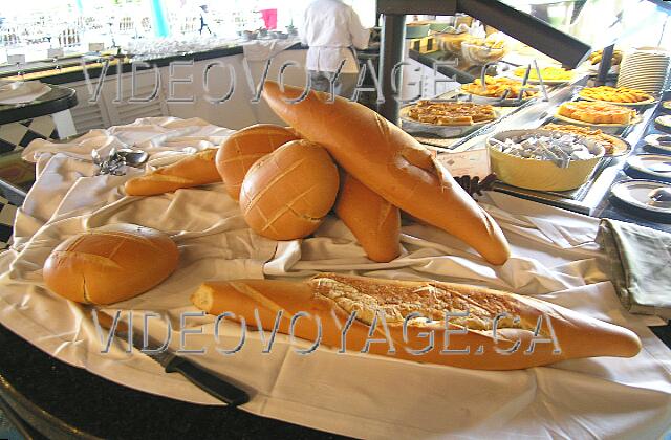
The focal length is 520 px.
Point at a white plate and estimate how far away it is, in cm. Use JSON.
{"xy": [496, 100], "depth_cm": 171.3}
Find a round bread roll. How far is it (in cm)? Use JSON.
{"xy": [110, 263], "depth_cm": 76.9}
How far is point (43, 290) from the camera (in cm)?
81.5
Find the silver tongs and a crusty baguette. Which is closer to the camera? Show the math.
Silver tongs: at (118, 160), depth ≈ 128.4 cm
Crusty baguette: at (431, 308), depth ≈ 71.9 cm
Comparison: 71.9 < 128.4
Answer: crusty baguette
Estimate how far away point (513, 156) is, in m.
1.077
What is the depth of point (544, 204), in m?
1.052
